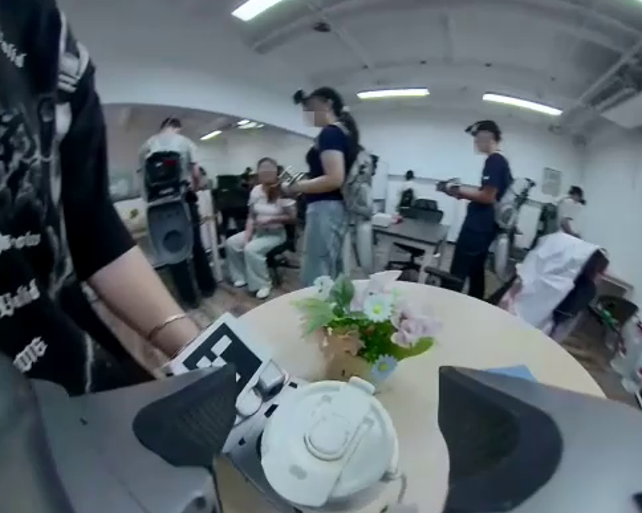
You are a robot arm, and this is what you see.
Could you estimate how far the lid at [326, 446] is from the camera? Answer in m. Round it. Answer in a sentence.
I'd say 0.1 metres.
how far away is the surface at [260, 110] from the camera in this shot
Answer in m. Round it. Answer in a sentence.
That's 3.1 metres.
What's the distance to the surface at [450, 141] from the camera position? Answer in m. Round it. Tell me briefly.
3.5 metres or so.
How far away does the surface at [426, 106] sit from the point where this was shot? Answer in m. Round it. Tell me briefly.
Close to 3.5 metres.
